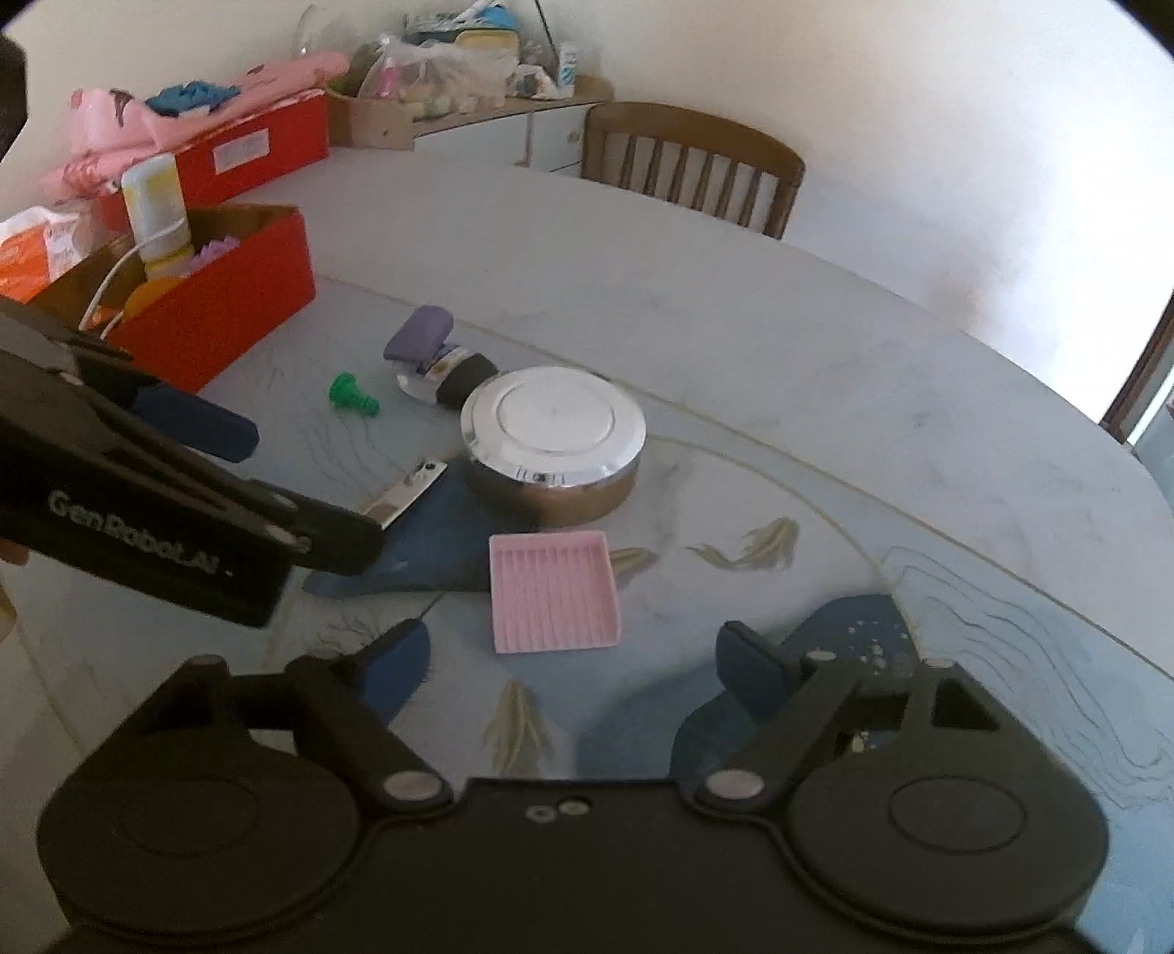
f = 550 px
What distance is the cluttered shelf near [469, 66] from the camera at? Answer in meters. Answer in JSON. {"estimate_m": 0.628}
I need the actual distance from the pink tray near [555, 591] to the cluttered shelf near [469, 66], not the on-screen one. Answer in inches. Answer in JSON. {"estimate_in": 32.9}
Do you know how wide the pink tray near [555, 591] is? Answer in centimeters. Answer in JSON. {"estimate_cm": 4.3}
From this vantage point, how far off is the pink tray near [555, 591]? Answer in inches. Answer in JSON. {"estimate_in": 7.3}
